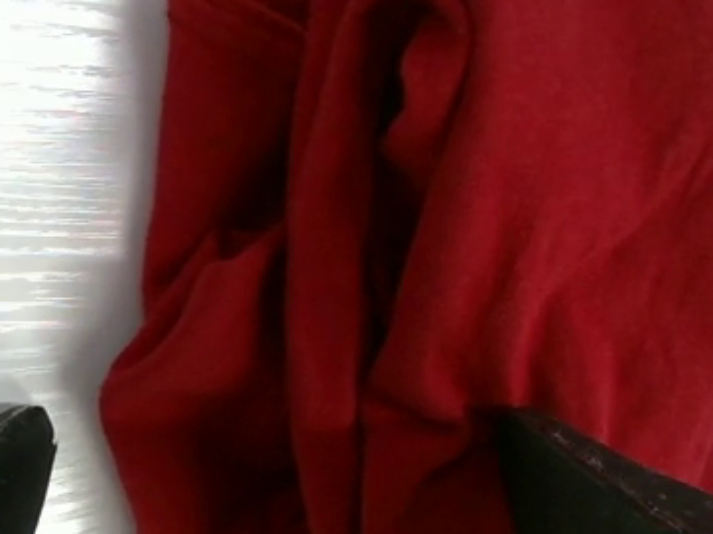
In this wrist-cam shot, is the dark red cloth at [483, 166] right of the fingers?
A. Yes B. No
A
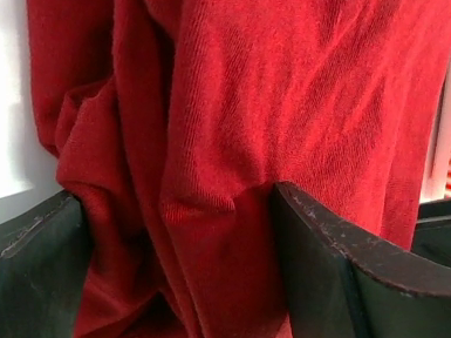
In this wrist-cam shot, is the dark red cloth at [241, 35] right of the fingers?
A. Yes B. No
A
